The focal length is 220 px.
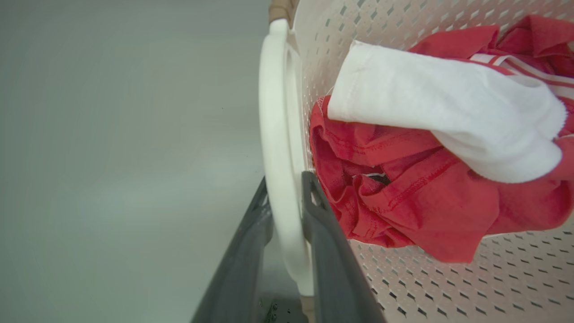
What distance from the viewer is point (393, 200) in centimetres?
15.2

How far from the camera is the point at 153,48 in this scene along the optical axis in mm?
358

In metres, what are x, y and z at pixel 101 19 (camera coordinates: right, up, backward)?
(-0.315, 0.255, -0.350)

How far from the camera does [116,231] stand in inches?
13.89

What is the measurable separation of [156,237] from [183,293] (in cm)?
10.3

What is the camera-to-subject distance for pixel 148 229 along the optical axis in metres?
0.35

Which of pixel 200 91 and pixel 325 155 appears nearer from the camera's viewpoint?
pixel 325 155

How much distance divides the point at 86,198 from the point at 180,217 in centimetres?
16.4

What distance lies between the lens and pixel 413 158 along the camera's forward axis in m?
0.15

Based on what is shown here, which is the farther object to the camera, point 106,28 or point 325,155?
point 106,28

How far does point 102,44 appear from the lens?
1.154 ft

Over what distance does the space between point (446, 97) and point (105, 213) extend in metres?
0.47

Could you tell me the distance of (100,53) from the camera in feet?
1.16

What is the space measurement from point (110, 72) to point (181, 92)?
12.5cm

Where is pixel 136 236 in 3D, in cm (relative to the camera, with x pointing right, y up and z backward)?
(-25.0, -10.9, -35.3)

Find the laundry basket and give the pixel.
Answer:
(448, 287)

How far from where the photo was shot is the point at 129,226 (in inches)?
13.92
